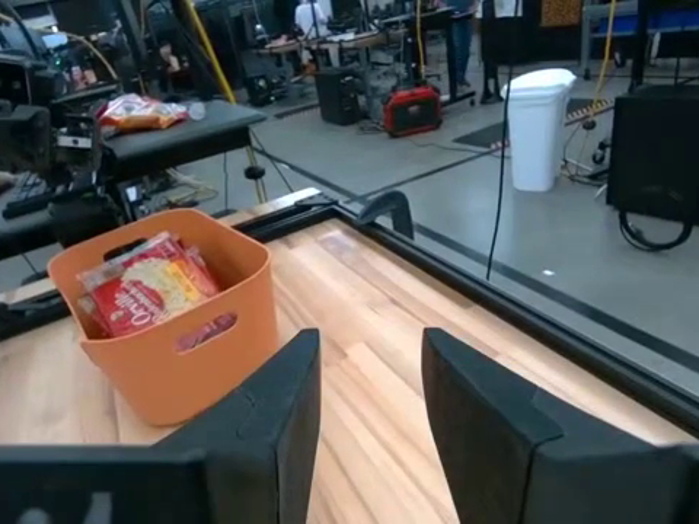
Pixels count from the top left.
Measure how far the surface at (32, 194) and the surface at (510, 323) are from each other. A rough figure will do. Approximately 39 inches
How far into the scene is the surface at (559, 76), counting from the camera? A rough figure will do. Approximately 102 inches
Next: the surface at (382, 288) or the surface at (510, 323), which is closer to the camera? The surface at (510, 323)
How far is the surface at (32, 194) from me, looking through this camera? A rough figure will do. Approximately 38 inches
Tell me the distance from the viewpoint to the surface at (321, 127). A rough figure will do. Approximately 200 inches
Could you check which is nearer to the camera, the surface at (494, 387) or the surface at (361, 230)? The surface at (494, 387)
